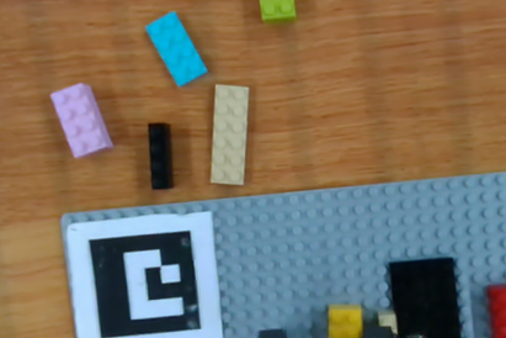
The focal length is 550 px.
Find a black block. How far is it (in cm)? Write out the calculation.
Location: (160, 157)
Edge pixels: (159, 123), (162, 188)
Size in the image = √((162 − 159)² + (188 − 123)²) = 65 px
Physical size ≈ 3.1 cm
Depth = focal length × physical size ÷ size in the image = 550 × 3.1 ÷ 65 = 26.2 cm
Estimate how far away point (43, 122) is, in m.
0.28
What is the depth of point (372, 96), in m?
0.28
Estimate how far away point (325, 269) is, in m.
0.28
